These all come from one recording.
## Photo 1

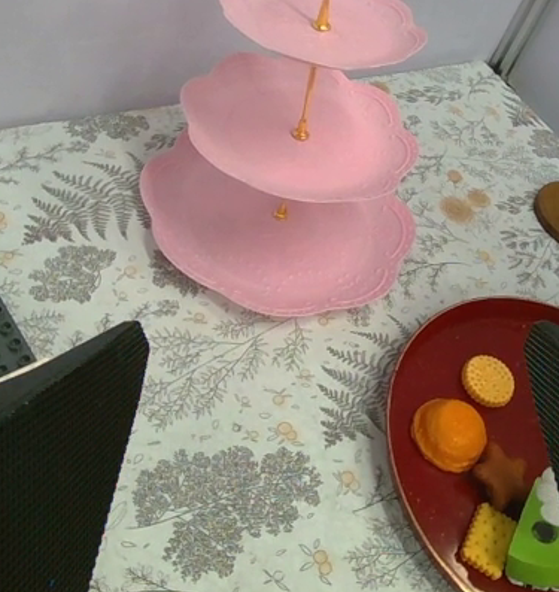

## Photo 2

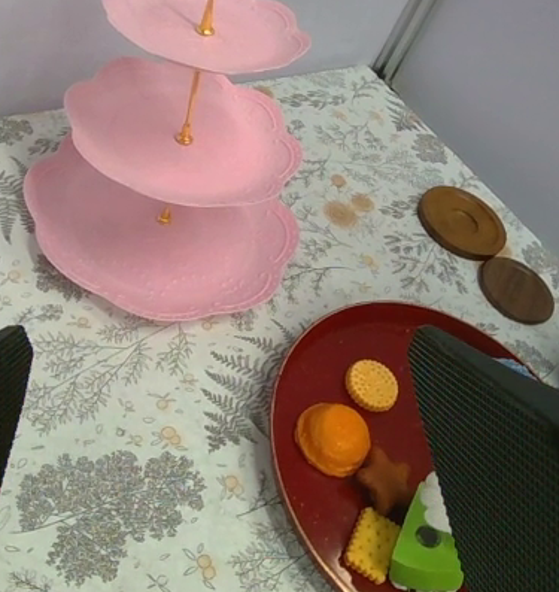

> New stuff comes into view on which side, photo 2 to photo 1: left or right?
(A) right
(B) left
B
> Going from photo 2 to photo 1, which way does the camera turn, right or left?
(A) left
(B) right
A
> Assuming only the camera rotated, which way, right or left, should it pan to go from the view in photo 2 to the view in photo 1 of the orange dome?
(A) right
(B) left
B
